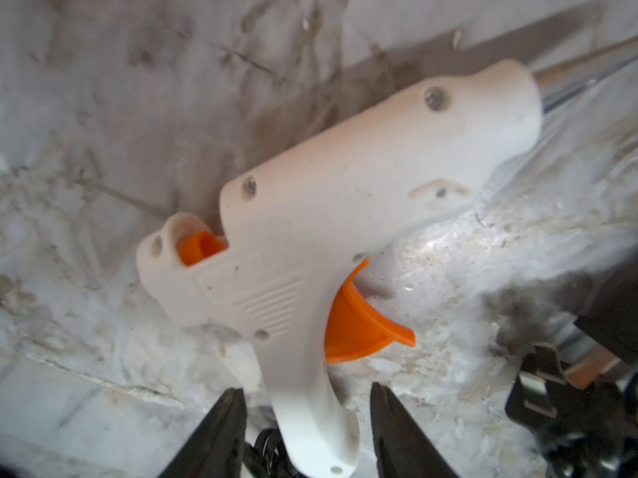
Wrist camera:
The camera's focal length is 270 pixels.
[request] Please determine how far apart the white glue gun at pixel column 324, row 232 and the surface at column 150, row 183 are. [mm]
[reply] 61
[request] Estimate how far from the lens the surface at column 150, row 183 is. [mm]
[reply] 85
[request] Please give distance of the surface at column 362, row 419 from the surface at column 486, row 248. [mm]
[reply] 92
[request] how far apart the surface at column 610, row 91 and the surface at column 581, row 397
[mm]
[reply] 80
